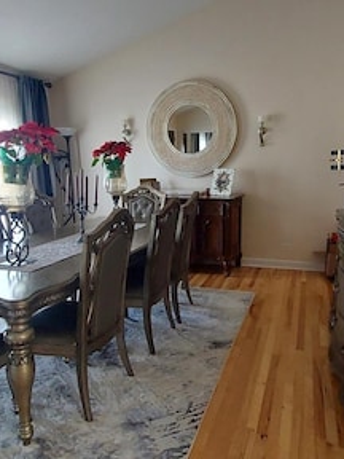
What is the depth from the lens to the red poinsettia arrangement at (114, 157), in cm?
328.7
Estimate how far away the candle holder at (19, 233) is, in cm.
217.0
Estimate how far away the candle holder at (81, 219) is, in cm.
266.2
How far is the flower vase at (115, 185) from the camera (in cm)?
337.7
